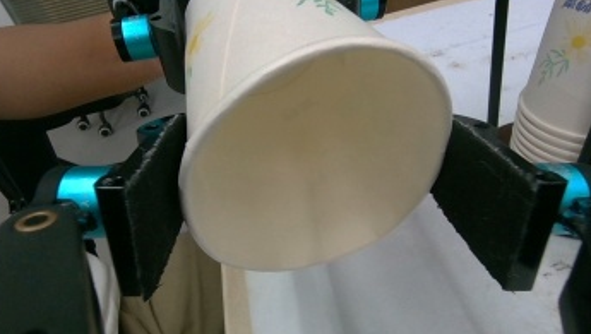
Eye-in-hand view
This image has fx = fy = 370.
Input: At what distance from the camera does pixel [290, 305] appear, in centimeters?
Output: Around 20.6 cm
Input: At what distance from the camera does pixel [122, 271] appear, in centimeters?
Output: Around 7.0 cm
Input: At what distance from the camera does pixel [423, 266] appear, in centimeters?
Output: Around 21.0 cm
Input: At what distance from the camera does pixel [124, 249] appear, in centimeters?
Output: Around 6.9 cm
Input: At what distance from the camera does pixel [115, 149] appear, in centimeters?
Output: Around 168.4 cm
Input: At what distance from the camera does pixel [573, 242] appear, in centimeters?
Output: Around 20.5 cm
